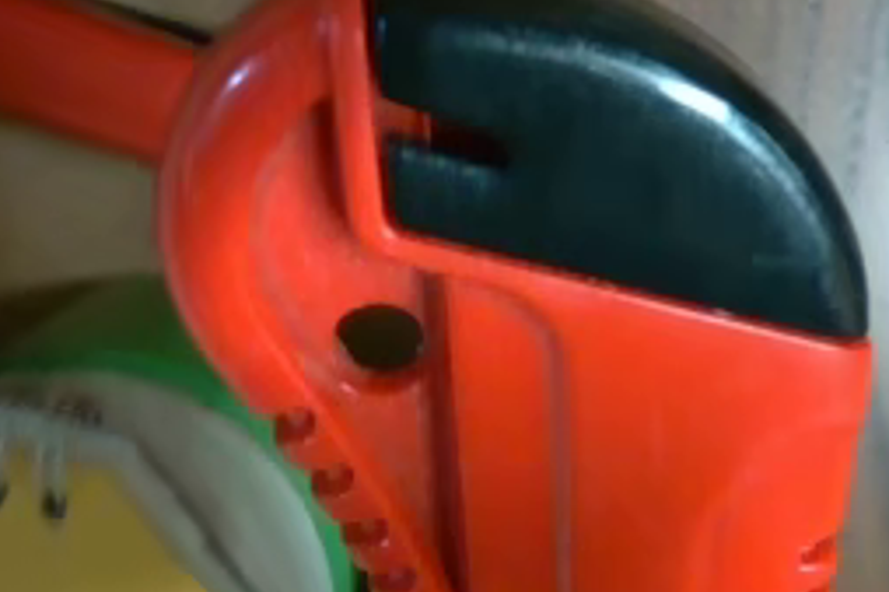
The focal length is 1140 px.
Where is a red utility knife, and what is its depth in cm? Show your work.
Pixel: (481, 162)
Edge pixels: (323, 501), (827, 185)
Span in pixels = √((827 − 323)² + (501 − 185)²) = 595 px
True span ≈ 3.3 cm
Depth = focal length × true span ÷ span in pixels = 1140 × 3.3 ÷ 595 = 6.3 cm
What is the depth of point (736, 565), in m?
0.07
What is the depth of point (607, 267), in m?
0.06
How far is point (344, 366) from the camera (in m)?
0.06
